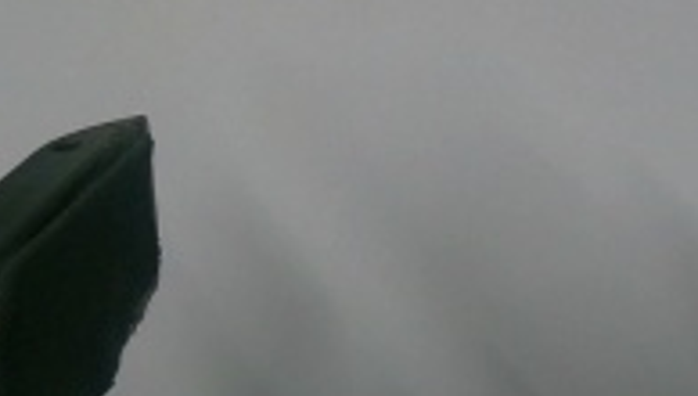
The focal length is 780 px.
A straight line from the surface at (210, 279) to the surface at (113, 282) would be 7 cm long.
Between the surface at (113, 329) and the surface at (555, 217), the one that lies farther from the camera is the surface at (555, 217).
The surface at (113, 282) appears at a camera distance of 9 cm.
